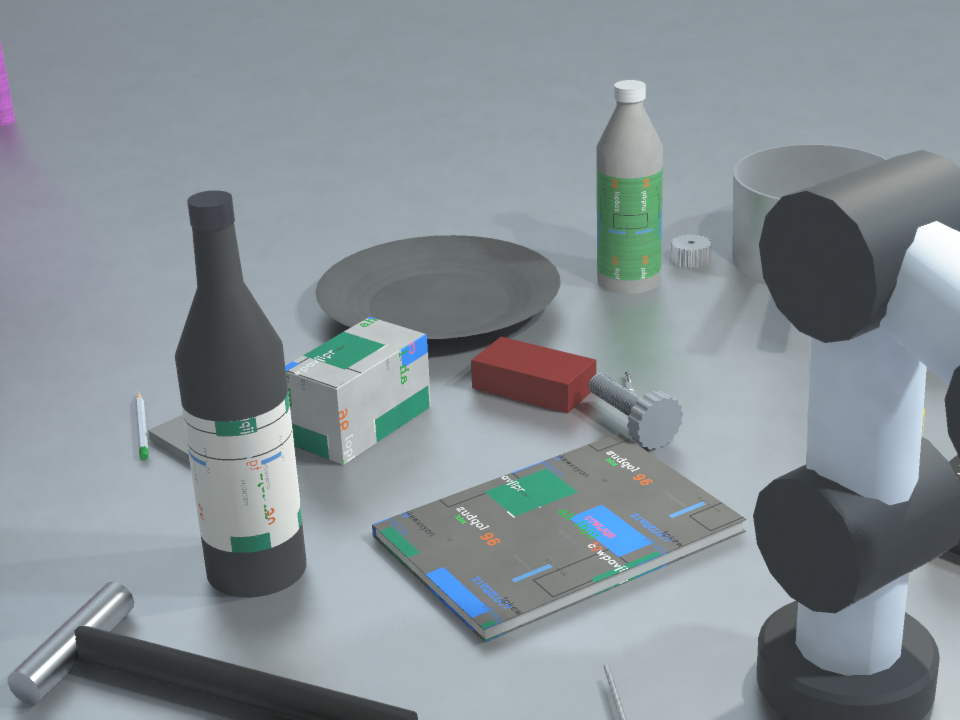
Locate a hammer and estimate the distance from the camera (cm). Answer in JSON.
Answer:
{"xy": [178, 669], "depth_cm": 106.9}

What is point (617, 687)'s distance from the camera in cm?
106.8

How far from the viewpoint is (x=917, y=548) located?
3.179 ft

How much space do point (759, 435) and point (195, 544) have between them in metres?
0.48

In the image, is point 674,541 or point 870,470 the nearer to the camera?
point 870,470

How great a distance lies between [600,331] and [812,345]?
0.60m

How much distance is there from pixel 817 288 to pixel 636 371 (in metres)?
0.57

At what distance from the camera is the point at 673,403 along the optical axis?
1329 mm

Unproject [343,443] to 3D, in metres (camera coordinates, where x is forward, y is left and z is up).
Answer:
(1.328, 0.114, -0.070)

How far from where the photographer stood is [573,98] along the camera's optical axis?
2.16m

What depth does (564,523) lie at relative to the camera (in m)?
1.22

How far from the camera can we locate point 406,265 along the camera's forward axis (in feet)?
5.48

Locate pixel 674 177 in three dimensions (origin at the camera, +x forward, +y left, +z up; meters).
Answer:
(1.890, -0.231, 0.217)

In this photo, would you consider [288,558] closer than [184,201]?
Yes

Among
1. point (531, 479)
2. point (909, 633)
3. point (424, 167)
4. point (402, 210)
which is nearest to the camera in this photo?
point (909, 633)

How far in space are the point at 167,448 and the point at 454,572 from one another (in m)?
0.33

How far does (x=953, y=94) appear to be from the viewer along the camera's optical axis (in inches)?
83.30

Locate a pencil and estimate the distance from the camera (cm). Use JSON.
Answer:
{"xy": [141, 428], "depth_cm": 139.1}

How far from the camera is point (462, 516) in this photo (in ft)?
4.06
